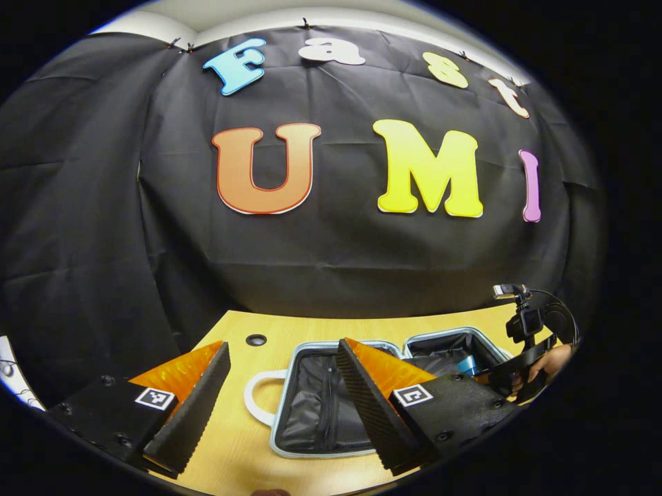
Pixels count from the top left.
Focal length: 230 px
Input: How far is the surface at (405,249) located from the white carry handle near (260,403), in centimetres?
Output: 50.6 centimetres
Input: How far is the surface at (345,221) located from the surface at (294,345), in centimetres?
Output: 35.6 centimetres
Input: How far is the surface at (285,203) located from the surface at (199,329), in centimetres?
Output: 54.4 centimetres
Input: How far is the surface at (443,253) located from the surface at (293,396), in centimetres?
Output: 52.9 centimetres
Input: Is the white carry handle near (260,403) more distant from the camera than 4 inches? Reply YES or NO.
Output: YES
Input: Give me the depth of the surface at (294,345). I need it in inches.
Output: 17.6 inches
